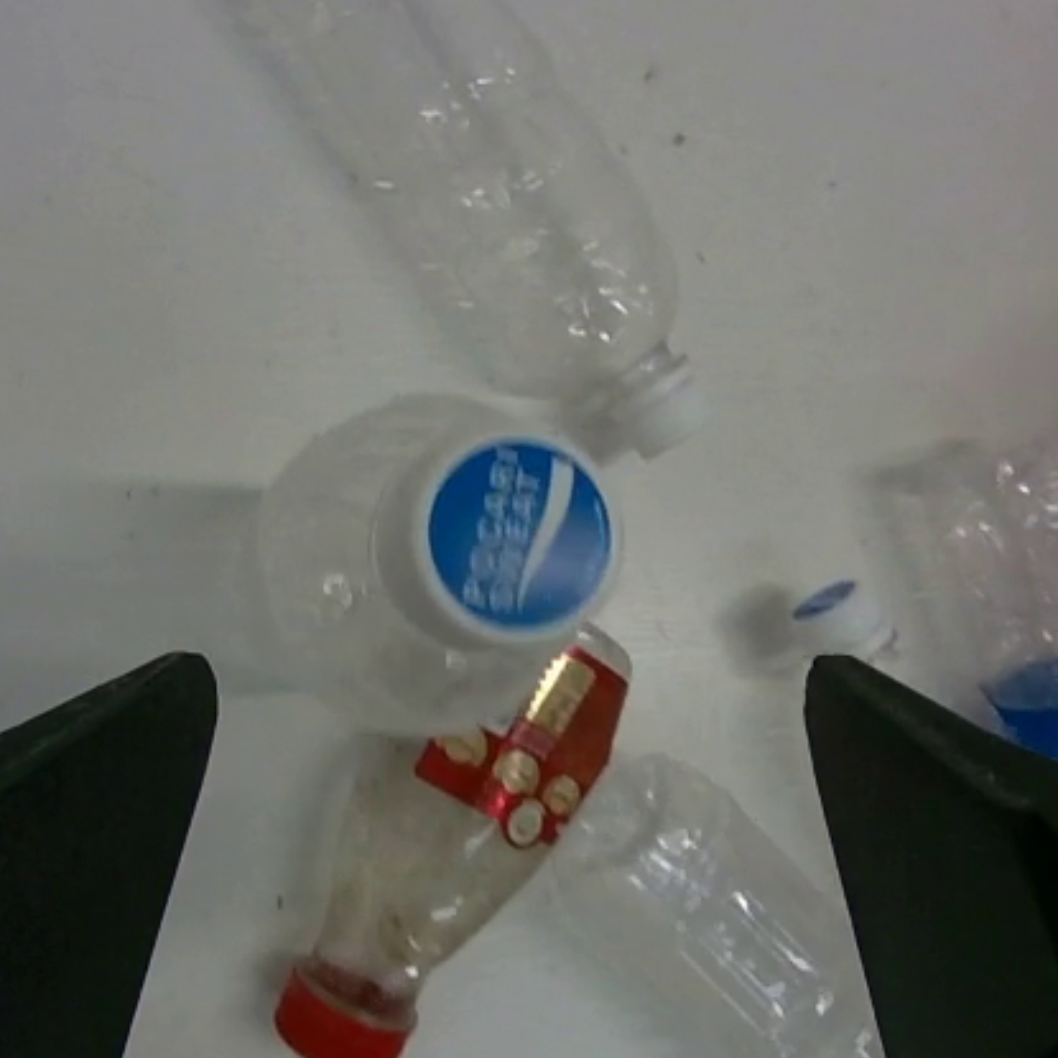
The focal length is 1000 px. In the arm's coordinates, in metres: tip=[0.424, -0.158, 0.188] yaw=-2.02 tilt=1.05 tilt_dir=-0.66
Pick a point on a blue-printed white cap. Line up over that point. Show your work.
Blue-printed white cap: at (500, 541)
Where the gripper would land: (334, 687)
Gap right in the picture ≈ -0.009 m, ignoring height (the point only appears right of the landing spot because of the viewpoint)
Gap up in the picture ≈ 0.017 m
Picture right, in the arm's axes = (cos(yaw), sin(yaw)) = (cos(-2.02), sin(-2.02)) = (-0.434, -0.901)
Picture up, in the arm's axes = (-sin(yaw), cos(yaw)) = (0.901, -0.434)
Move = gap right * picture right + gap up * picture up = -0.009 * (-0.434, -0.901) + 0.017 * (0.901, -0.434) = (0.019, 0.001) m
Goal = tip + move = (0.424, -0.158) + (0.019, 0.001) = (0.443, -0.157) m
Length of the move = sqrt(0.019^2 + 0.001^2) = 0.019 m
Lined up to begin with (within 0.02 m)? 0.019 < 0.02, so yes
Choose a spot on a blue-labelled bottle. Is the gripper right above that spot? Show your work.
Blue-labelled bottle: at (1028, 567)
Where the gripper would land: (334, 687)
Gap right in the picture ≈ 0.282 m
Gap up in the picture ≈ 0.050 m
Picture right, in the arm's axes = (cos(yaw), sin(yaw)) = (cos(-2.02), sin(-2.02)) = (-0.434, -0.901)
Picture up, in the arm's axes = (-sin(yaw), cos(yaw)) = (0.901, -0.434)
Move = gap right * picture right + gap up * picture up = 0.282 * (-0.434, -0.901) + 0.050 * (0.901, -0.434) = (-0.077, -0.276) m
Goal = tip + move = (0.424, -0.158) + (-0.077, -0.276) = (0.347, -0.434) m
Length of the move = sqrt((-0.077)^2 + (-0.276)^2) = 0.287 m
Lined up (within 0.02 m)? 0.287 >= 0.02, so no
